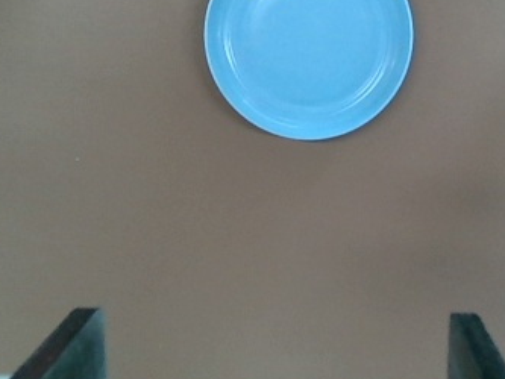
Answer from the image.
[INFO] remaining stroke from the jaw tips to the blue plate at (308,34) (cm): 43
